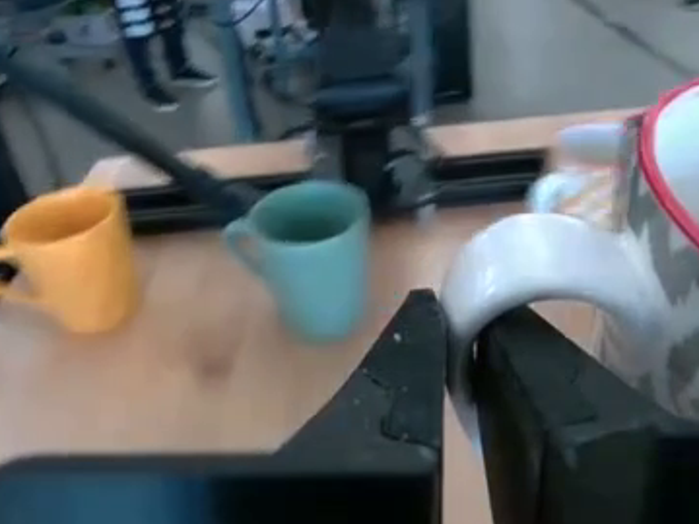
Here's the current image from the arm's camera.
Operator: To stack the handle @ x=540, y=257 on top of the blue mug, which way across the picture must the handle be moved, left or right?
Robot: left
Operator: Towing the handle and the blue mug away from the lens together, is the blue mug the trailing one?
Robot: no
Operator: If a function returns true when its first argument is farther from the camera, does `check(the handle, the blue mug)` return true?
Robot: no
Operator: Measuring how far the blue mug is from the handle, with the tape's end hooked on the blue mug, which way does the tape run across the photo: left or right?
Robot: right
